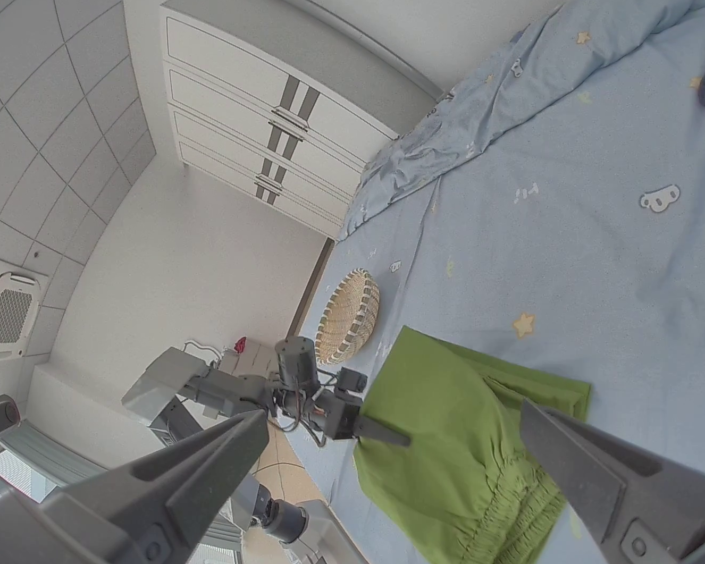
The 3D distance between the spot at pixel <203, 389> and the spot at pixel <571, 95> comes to 0.84 m.
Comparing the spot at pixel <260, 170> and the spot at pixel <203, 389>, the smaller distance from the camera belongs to the spot at pixel <203, 389>.
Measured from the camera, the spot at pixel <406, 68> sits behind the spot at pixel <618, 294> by 1.17 m.
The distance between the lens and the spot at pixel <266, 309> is 3.60 m.
